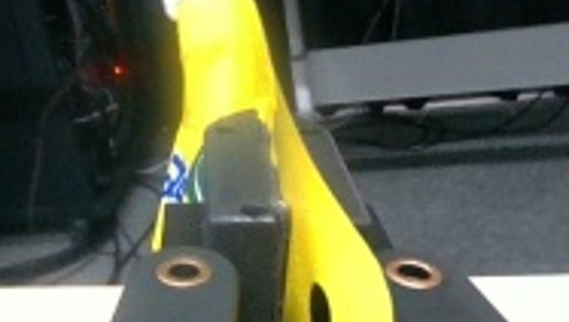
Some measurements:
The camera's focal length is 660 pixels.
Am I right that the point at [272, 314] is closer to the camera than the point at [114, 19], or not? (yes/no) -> yes
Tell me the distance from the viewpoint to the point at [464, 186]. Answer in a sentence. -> Its depth is about 173 centimeters.
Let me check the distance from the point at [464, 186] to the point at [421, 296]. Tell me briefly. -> Estimated: 171 centimeters.
